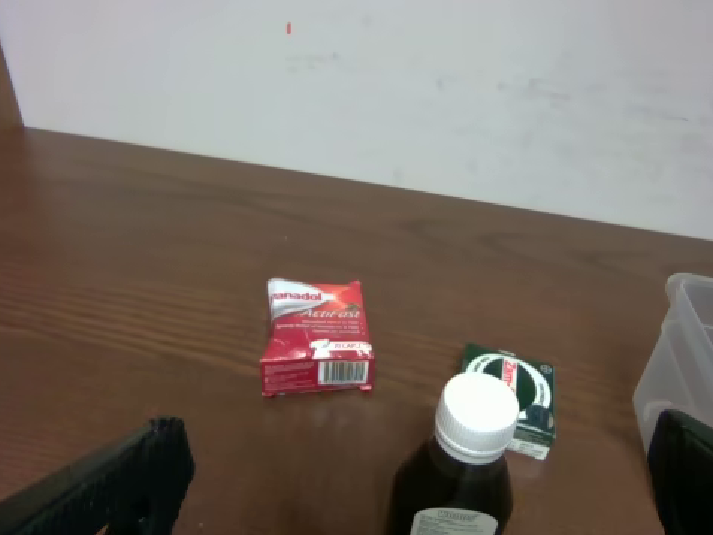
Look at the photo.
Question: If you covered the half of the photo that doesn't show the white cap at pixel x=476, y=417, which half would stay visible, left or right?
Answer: right

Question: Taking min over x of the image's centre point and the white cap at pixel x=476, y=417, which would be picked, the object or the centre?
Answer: the centre

